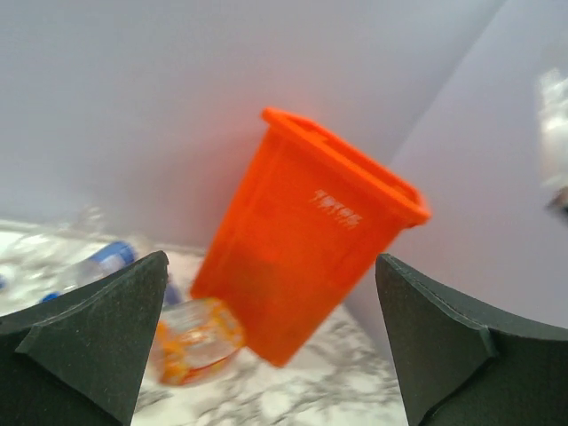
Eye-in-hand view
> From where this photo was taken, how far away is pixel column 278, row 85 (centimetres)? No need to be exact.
68
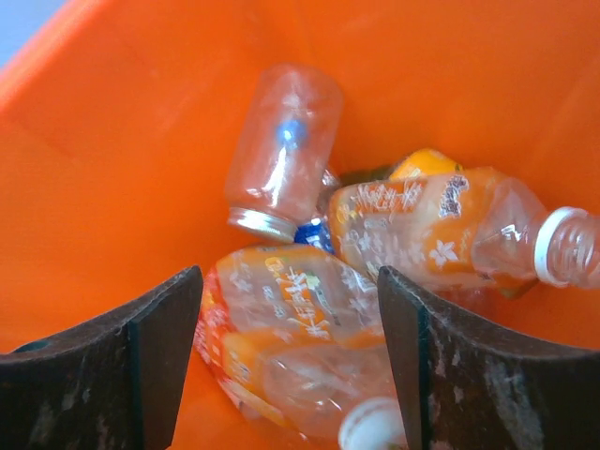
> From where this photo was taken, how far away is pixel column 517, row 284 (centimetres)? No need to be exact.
18
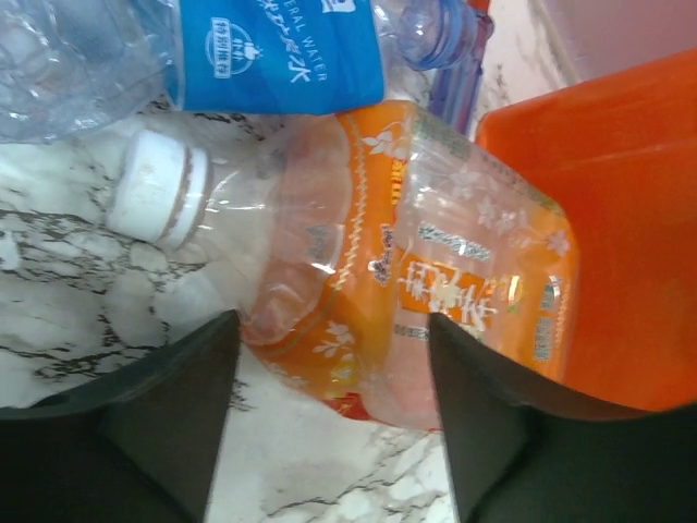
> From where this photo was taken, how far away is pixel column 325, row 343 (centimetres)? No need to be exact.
13
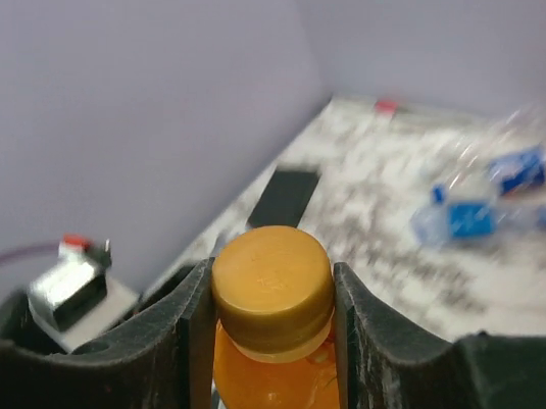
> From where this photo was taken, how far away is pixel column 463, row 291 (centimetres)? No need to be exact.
55
